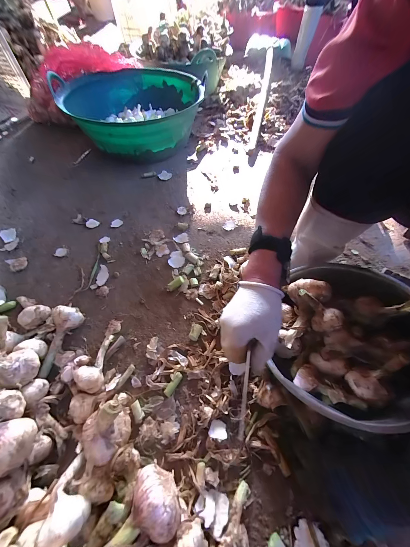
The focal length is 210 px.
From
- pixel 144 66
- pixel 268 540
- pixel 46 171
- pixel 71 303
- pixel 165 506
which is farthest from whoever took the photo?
pixel 144 66

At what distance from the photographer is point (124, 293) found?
1.672 feet

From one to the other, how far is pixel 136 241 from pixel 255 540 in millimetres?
631

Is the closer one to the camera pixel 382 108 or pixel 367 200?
pixel 382 108

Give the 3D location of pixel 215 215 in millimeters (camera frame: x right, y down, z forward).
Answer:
(34, -189, 674)

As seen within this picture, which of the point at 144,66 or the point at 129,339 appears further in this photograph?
the point at 144,66

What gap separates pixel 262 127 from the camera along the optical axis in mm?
935

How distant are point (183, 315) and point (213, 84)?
50.81 inches

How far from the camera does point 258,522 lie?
0.308m

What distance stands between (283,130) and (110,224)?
34.02 inches

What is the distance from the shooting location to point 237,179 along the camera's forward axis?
0.789m

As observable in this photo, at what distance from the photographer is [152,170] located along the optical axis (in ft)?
2.549

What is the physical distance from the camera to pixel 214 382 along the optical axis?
398mm

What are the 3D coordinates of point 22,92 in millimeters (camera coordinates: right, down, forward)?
(-950, -943, 1070)

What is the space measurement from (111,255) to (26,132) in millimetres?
934

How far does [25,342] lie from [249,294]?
443mm

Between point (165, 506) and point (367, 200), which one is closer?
point (165, 506)

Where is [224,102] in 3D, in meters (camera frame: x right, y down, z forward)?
(0.100, -0.885, 1.063)

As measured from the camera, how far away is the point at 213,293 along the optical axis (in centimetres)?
50.1

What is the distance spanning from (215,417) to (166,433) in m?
0.088

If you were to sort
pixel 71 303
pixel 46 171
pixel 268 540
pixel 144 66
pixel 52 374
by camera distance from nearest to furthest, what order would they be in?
pixel 268 540 < pixel 52 374 < pixel 71 303 < pixel 46 171 < pixel 144 66

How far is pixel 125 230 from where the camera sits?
0.624 m

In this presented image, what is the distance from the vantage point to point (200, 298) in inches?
19.73
